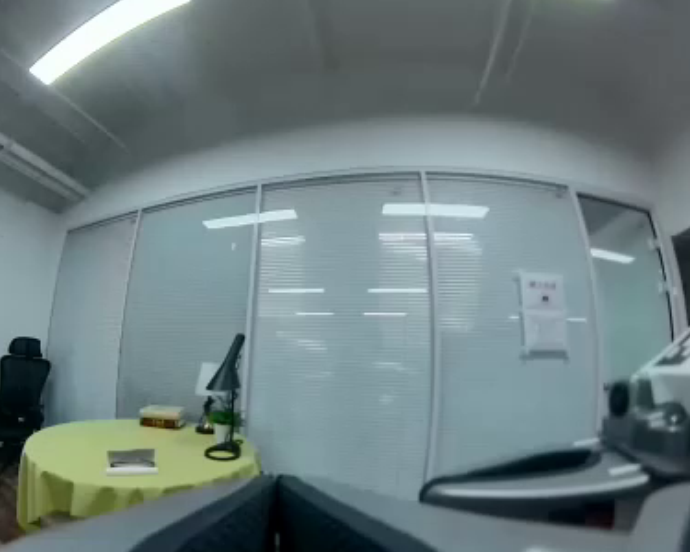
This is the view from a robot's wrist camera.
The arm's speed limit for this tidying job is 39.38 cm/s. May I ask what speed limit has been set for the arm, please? 39.38 cm/s
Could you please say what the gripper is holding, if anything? The gripper does not appear to be holding anything.
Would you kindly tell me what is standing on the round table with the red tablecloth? The tablecloth is yellow-green, not red
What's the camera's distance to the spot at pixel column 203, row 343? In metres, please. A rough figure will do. Its depth is about 1.6 metres.
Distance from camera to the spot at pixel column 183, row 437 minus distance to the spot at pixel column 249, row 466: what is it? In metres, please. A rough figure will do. Approximately 0.2 metres.
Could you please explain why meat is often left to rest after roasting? Resting lets the juices settle back through the meat, so less is lost when it is carved.
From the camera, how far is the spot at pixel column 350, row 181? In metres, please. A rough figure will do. I'd estimate 1.9 metres.
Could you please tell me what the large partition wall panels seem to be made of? Glass, with metal frames
